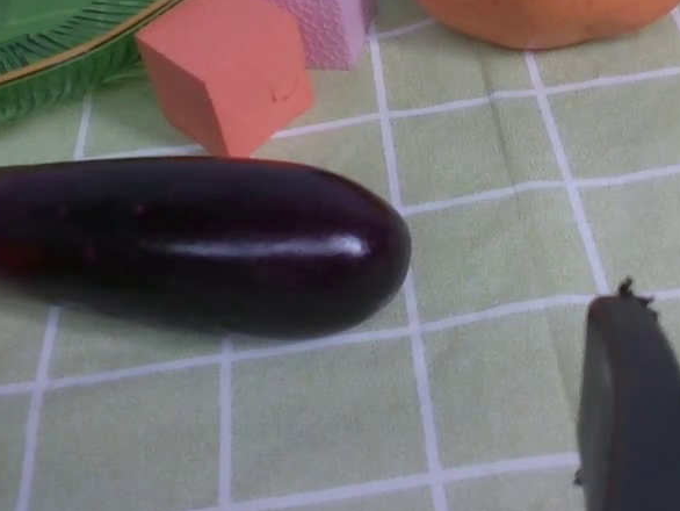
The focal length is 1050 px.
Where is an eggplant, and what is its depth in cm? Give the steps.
Pixel: (219, 245)
Opposite edges: (129, 319), (143, 158)
Size in the image = √((143 - 129)² + (319 - 158)²) = 162 px
True size ≈ 4.0 cm
Distance from the camera = focal length · true size / size in the image = 1050 · 4.0 / 162 = 25.9 cm
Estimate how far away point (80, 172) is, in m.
0.267
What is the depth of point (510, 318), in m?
0.260
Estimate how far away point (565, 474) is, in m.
0.230
